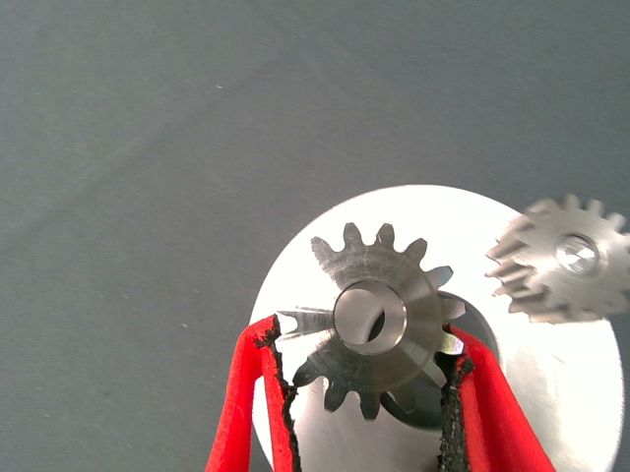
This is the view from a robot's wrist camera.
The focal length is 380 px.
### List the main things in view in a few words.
Two metal gears, round silver plate, red gripper fingers, dark grey surface

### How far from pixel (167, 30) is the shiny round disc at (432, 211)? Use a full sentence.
The segment joining the shiny round disc at (432, 211) and pixel (167, 30) has a length of 151 mm.

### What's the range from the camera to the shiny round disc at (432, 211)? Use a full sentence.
From the viewpoint of this photo, the shiny round disc at (432, 211) is 151 mm away.

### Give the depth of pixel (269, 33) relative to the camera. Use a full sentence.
In camera coordinates, pixel (269, 33) has a depth of 182 mm.

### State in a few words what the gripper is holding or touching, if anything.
A metal gear

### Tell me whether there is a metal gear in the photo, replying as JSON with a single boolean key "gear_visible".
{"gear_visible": true}

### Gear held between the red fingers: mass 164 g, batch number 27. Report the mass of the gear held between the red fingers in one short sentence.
The gear held between the red fingers has a mass of 164 g.

